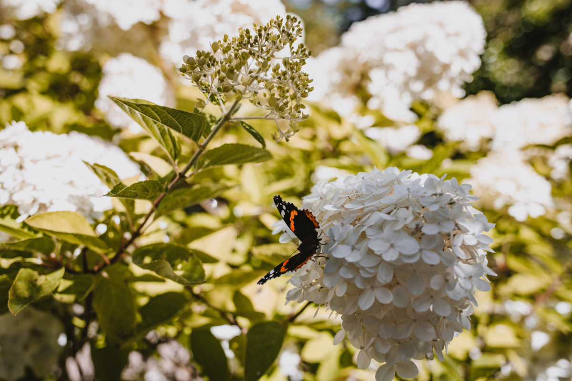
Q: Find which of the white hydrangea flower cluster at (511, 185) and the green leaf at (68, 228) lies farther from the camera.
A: white hydrangea flower cluster
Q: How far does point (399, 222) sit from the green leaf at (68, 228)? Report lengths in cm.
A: 17.4
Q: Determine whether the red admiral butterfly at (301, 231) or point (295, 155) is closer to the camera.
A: red admiral butterfly at (301, 231)
